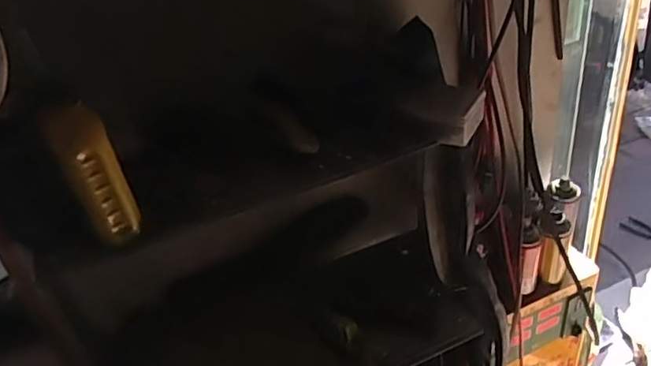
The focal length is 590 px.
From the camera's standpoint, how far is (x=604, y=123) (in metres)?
1.28

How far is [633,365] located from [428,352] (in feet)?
3.60

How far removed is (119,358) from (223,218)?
0.972 ft

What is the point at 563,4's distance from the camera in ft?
3.26

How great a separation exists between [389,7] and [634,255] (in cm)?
164.6

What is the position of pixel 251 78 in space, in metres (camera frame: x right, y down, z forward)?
(-0.092, -0.131, 0.764)

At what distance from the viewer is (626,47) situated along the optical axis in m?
1.19

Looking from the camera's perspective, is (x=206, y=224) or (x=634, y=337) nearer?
(x=206, y=224)

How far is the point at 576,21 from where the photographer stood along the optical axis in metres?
1.14

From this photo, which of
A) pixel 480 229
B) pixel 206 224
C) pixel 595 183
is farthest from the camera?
pixel 595 183

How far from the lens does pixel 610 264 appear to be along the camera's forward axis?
77.48 inches

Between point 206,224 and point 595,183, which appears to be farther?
point 595,183

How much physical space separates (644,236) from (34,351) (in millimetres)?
2011

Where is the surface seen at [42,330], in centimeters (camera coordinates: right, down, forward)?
(-32.3, 17.0, 70.8)

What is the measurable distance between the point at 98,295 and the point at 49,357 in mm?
113

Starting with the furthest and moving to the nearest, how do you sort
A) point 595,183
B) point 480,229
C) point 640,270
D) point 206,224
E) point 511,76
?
point 640,270
point 595,183
point 480,229
point 511,76
point 206,224

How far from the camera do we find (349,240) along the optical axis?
97.4 cm

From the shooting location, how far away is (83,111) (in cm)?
56.4

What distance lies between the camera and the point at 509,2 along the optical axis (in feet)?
2.68

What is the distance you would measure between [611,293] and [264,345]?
1.44 metres

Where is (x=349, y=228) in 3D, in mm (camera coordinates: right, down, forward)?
(41, 75, 979)

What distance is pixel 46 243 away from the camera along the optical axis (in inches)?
25.87

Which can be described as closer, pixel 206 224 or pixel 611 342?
pixel 206 224
